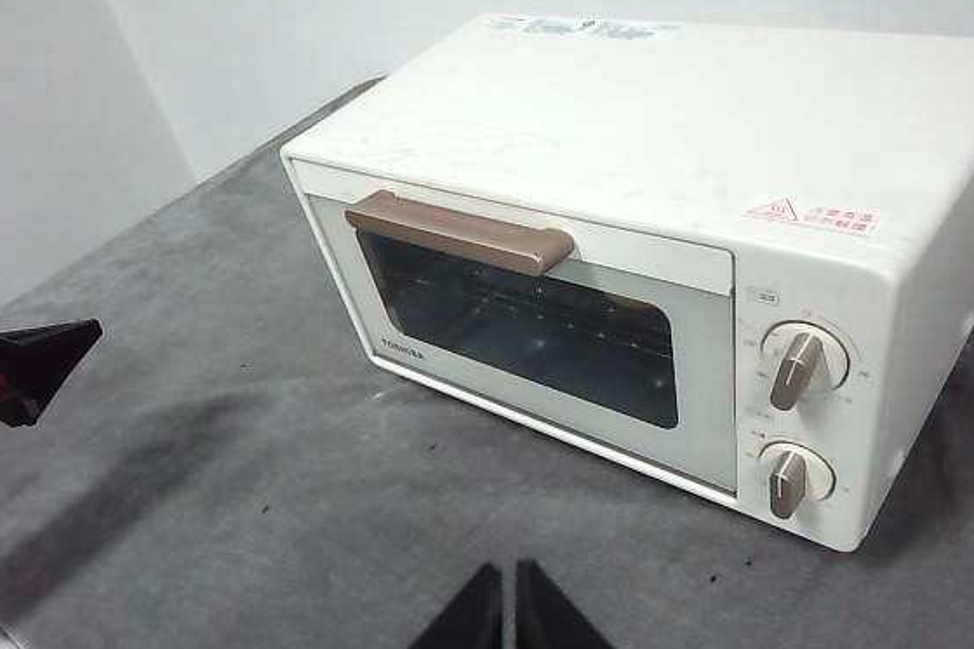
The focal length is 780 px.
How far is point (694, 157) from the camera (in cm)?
37.4
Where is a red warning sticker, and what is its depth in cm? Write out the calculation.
Location: (787, 209)
Edges: (753, 204), (877, 225)
Size in pixels = sqrt((877 - 753)**2 + (225 - 204)**2) = 126 px
Actual size ~ 4.9 cm
Distance = focal length * actual size / size in pixels = 780 * 4.9 / 126 = 30.3 cm
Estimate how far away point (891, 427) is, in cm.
36.0
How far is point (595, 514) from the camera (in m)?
0.487
